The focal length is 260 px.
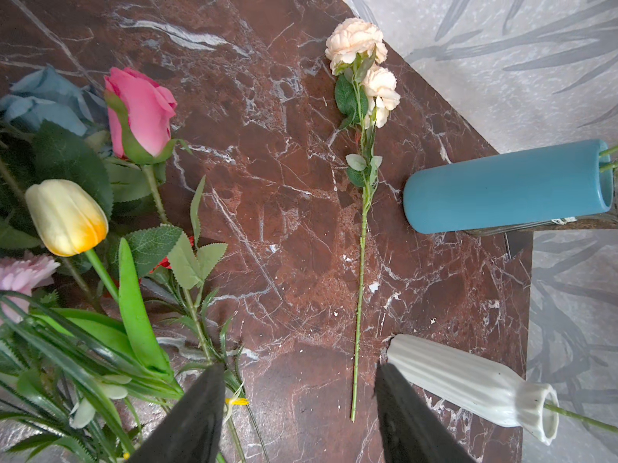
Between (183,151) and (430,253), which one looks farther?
(430,253)

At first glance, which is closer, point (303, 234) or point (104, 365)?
point (104, 365)

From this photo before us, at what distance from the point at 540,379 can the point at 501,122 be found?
61.9cm

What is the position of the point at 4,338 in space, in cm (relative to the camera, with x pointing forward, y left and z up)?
(14.7, 17.9, -5.9)

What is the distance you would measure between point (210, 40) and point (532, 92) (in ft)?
1.89

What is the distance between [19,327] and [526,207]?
1.435 feet

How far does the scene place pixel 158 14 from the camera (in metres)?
0.25

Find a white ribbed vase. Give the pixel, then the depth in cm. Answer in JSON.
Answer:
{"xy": [470, 385], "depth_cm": 30.2}

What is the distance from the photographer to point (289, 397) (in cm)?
31.1

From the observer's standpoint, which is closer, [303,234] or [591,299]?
[303,234]

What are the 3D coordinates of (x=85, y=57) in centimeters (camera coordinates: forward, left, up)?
(22.0, 19.5, 14.3)

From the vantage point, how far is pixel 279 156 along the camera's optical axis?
1.048 ft

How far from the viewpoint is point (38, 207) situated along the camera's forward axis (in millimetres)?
144

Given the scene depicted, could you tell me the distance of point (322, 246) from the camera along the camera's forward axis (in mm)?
347

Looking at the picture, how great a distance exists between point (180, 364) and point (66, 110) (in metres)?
0.21

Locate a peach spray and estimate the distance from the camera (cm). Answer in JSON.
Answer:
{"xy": [363, 241], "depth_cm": 37.5}

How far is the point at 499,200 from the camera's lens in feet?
1.07

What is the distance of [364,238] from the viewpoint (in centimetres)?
37.6

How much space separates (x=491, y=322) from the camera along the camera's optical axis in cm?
58.3
